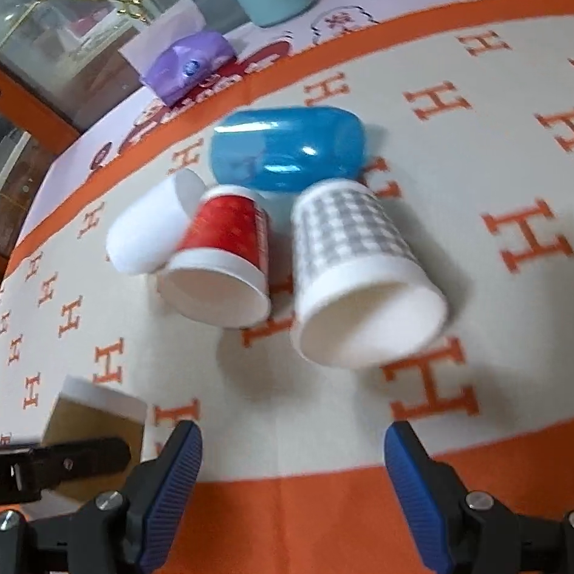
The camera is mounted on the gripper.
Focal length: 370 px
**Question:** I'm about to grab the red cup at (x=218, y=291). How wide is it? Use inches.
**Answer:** 2.3

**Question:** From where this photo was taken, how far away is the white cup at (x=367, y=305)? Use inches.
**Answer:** 7.5

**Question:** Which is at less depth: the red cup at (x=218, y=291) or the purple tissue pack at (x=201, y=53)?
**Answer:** red cup

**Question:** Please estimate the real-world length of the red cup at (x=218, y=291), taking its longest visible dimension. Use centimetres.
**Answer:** 9.4

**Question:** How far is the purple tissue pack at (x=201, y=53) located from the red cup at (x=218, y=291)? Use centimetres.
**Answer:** 42.8

